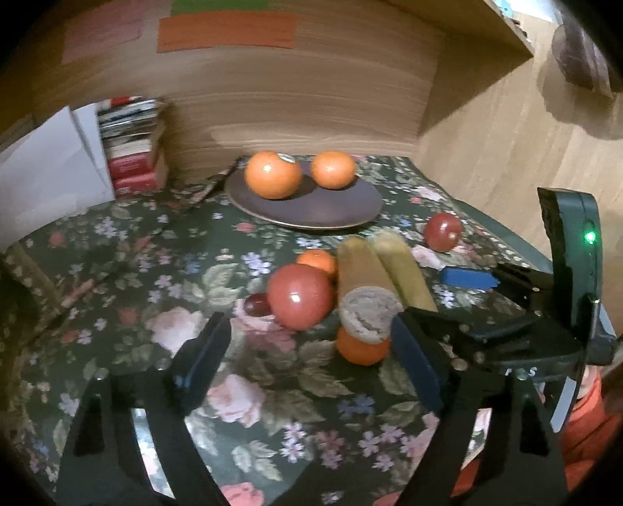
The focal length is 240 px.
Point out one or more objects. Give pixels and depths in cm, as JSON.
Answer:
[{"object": "dark plate", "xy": [343, 210], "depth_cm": 28.9}, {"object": "small dark grape", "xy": [257, 306], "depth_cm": 17.3}, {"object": "large red fruit", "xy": [300, 296], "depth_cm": 15.0}]

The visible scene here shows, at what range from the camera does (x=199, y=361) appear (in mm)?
73

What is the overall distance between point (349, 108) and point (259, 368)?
0.429m

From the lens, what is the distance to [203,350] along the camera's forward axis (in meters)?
0.078

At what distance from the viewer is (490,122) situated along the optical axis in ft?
0.952

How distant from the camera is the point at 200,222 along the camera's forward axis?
0.799 ft

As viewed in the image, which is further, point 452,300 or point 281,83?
point 281,83

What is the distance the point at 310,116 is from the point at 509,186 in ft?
1.213

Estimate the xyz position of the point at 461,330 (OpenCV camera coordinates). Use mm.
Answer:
(83, 44, 108)

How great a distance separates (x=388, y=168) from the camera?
1.461 ft

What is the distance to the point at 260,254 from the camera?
22.4 centimetres

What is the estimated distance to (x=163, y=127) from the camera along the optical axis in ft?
0.872

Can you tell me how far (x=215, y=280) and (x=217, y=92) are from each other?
0.286m

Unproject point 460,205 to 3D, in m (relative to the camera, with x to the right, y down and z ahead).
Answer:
(0.288, -0.089, 0.393)

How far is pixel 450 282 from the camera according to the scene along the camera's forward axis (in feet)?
0.665

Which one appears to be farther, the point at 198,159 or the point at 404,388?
the point at 198,159

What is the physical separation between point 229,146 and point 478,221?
45.9cm

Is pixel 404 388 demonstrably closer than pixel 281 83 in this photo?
Yes
